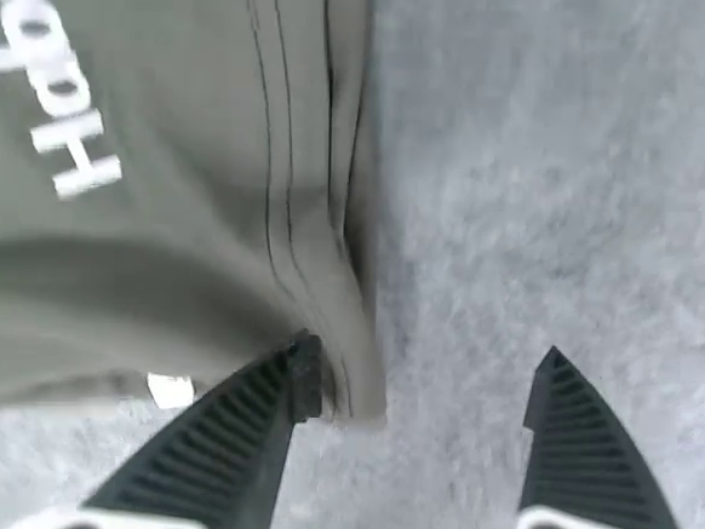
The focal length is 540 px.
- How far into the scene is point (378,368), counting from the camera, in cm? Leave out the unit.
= 18.9
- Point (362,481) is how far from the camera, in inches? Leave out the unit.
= 8.2
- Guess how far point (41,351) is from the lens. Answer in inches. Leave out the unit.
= 7.4
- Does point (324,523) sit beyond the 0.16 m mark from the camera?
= yes
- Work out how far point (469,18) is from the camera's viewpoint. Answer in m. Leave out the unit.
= 0.147
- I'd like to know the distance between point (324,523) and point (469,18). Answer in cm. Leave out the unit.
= 18.5
